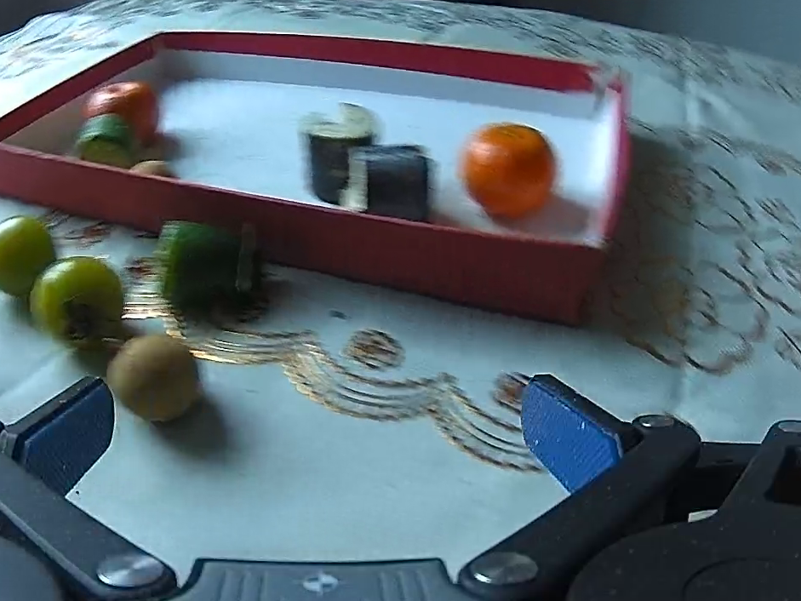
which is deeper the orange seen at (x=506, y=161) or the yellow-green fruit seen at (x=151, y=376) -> the orange
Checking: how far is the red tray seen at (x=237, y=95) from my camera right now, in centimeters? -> 40.9 centimeters
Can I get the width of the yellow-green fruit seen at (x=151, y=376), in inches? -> 1.1 inches
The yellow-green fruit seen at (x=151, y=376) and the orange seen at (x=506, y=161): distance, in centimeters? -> 16.5 centimeters
